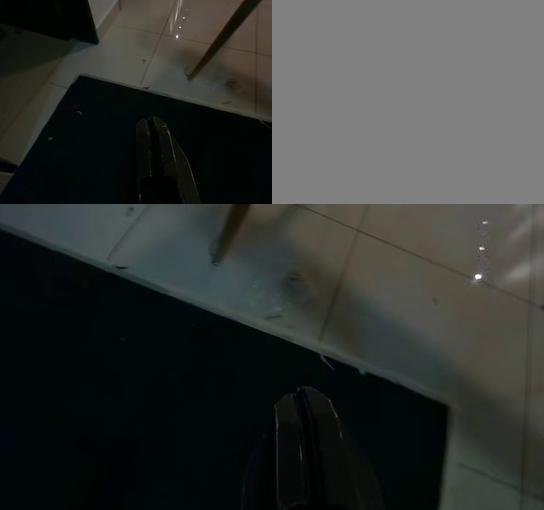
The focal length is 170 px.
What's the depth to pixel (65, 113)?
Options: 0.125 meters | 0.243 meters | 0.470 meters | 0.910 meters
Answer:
0.910 meters
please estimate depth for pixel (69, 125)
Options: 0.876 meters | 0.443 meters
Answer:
0.876 meters
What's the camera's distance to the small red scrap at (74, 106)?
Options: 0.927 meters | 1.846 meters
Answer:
0.927 meters
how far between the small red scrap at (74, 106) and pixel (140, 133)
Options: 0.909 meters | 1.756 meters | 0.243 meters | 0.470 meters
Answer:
0.909 meters
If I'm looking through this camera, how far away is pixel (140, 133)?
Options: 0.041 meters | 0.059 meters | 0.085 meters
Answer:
0.085 meters
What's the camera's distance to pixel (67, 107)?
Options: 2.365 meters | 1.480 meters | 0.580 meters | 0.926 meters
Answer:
0.926 meters
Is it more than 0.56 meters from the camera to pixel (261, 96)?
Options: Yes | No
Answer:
Yes
